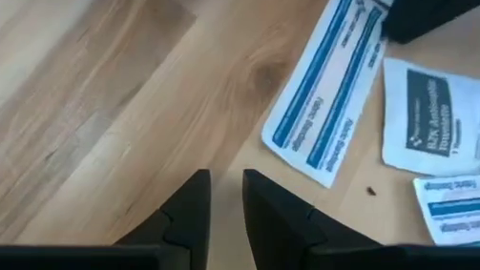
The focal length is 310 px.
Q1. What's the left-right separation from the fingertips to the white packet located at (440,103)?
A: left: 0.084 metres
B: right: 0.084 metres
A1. B

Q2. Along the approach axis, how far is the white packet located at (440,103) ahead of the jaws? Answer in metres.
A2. 0.020 metres

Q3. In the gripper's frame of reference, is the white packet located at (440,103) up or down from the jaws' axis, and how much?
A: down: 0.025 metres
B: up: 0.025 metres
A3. B

